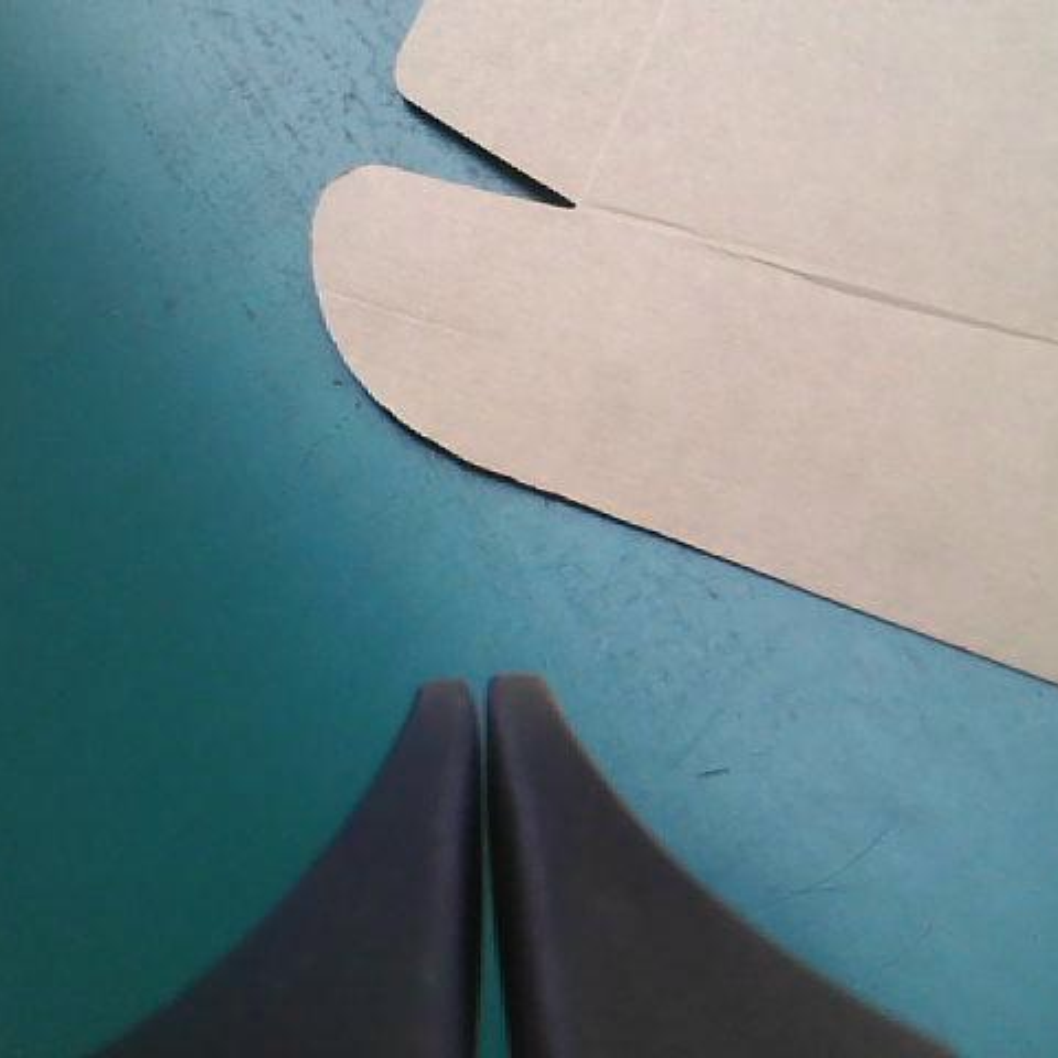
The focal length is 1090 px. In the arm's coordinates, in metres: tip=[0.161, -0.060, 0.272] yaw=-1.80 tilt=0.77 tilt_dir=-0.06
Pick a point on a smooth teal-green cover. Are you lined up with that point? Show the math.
Smooth teal-green cover: pixel (38, 554)
Going straight down, the gripper lands at: (602, 860)
Gap right in the image ≈ -0.193 m
Gap up in the image ≈ 0.111 m
Image right, in the arm's axes = (cos(yaw), sin(yaw)) = (cos(-1.80), sin(-1.80)) = (-0.227, -0.974)
Image up, in the arm's axes = (-sin(yaw), cos(yaw)) = (0.974, -0.227)
Move = gap right * image right + gap up * image up = -0.193 * (-0.227, -0.974) + 0.111 * (0.974, -0.227) = (0.152, 0.163) m
Target = tip + move = (0.161, -0.060) + (0.152, 0.163) = (0.313, 0.103) m
Distance to move = sqrt(0.152^2 + 0.163^2) = 0.223 m
Lined up (within 0.02 m)? 0.223 >= 0.02, so no
